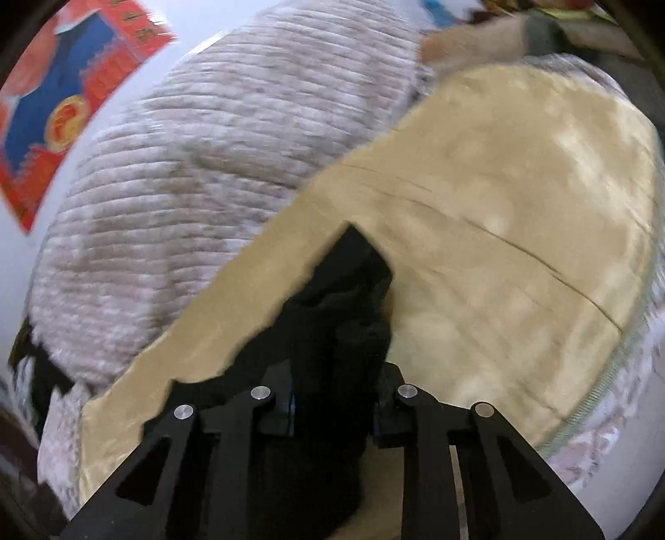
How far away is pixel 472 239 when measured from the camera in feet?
0.609

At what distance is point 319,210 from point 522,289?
29.0cm

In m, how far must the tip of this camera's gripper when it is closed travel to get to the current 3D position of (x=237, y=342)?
0.207

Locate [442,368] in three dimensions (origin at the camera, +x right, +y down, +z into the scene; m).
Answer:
(0.071, 0.057, 0.146)

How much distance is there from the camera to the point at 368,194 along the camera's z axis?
0.318 meters

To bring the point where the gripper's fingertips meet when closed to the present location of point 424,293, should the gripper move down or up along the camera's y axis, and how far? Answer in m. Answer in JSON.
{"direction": "up", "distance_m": 0.025}

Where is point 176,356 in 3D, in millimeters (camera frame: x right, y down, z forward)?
(-272, 137, 377)

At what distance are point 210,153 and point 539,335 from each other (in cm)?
53.3

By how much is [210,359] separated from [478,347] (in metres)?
0.319

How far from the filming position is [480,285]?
16.1 cm

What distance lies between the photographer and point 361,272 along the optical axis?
0.184 m

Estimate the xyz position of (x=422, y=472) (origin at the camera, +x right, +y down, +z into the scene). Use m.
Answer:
(0.022, 0.047, 0.045)

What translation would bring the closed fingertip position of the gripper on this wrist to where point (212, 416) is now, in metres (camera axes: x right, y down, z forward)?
(-0.040, 0.009, -0.061)

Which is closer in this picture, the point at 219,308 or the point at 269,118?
the point at 219,308

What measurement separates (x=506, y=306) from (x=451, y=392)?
6.6cm

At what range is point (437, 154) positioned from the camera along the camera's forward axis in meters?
0.294

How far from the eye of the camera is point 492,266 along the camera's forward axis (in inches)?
6.34

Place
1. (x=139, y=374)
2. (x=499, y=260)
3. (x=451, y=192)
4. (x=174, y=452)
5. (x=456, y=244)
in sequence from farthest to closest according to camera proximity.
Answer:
(x=139, y=374)
(x=451, y=192)
(x=456, y=244)
(x=499, y=260)
(x=174, y=452)

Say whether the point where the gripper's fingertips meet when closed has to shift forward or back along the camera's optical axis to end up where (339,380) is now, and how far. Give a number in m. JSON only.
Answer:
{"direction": "back", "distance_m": 0.049}

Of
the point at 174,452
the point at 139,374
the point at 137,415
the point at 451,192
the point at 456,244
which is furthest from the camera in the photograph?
the point at 139,374

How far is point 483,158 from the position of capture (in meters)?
0.228

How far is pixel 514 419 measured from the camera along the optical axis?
9.6 cm

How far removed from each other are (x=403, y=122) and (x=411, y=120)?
0.062 feet

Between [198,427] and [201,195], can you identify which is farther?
[201,195]

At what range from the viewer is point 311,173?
512 mm

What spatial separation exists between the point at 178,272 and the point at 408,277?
0.491 meters
